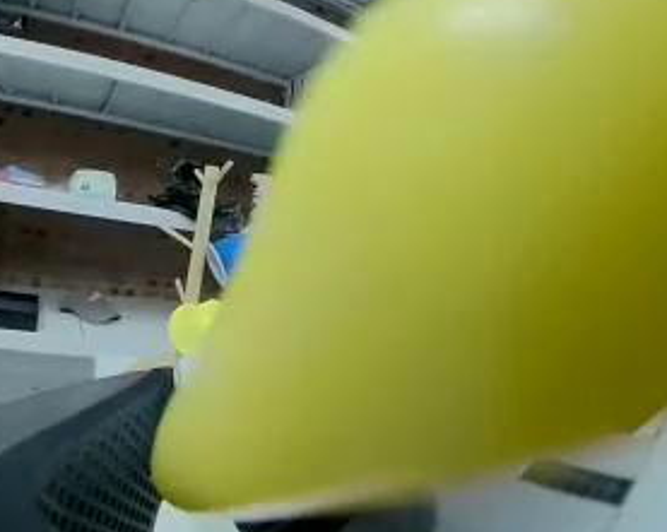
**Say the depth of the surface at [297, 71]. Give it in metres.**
Approximately 1.797 metres.

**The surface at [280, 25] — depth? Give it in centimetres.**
Approximately 133.4 centimetres.

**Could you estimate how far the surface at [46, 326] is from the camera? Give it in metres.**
Approximately 0.888 metres.

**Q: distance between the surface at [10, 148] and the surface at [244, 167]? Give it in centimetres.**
Approximately 118.8 centimetres.

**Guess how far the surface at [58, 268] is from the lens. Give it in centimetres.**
Approximately 132.8 centimetres.

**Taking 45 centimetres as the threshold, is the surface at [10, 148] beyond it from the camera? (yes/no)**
Yes.

